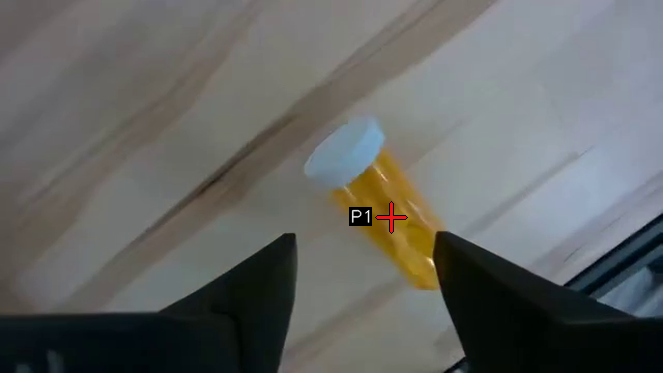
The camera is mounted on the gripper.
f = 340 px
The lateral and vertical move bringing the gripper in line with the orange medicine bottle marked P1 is 1.0 centimetres to the right and 0.7 centimetres up.
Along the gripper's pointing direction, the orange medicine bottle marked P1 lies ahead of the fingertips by 0.9 centimetres.
